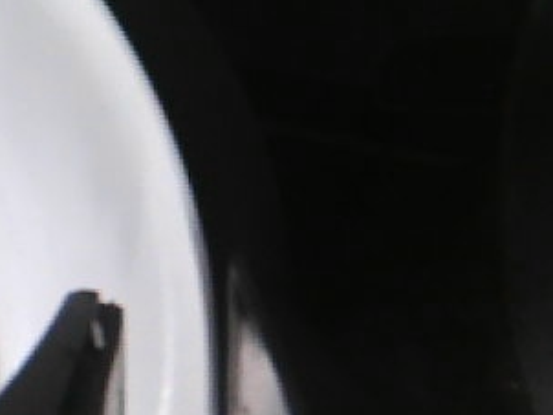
> What's the z-distance of the spot at pixel (11, 21) from the camera? Tell me briefly.
Maybe 15.5 cm.
> What's the z-distance of the spot at pixel (341, 11) from the camera? Tell me briefly.
Maybe 14.3 cm.
> What's the z-distance of the spot at pixel (96, 187) from the camera? Tell me briefly.
Maybe 15.7 cm.
> What's the z-distance of the spot at pixel (343, 353) from the camera? Tell me briefly.
Maybe 15.1 cm.
> What's the z-distance of the spot at pixel (271, 370) from the camera? Tell me briefly.
Maybe 9.2 cm.
